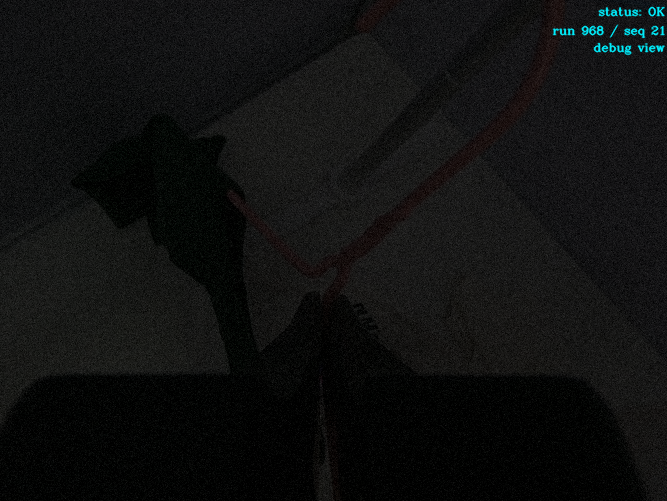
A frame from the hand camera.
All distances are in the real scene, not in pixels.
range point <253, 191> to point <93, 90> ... 197 mm
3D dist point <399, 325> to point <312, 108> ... 321 mm
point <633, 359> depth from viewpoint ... 635 mm
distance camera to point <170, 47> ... 408 mm
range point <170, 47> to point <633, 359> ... 775 mm
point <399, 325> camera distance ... 525 mm
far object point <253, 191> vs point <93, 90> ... point <253, 191>
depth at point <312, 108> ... 569 mm
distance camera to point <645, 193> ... 530 mm
